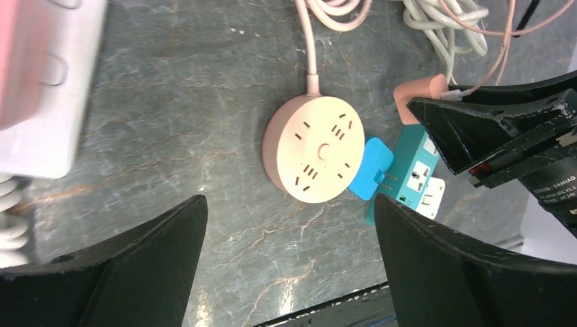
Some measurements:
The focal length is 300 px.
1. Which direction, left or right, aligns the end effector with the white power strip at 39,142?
That's left.
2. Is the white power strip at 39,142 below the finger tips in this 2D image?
No.
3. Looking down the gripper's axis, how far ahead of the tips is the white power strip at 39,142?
That'd be 0.033 m.
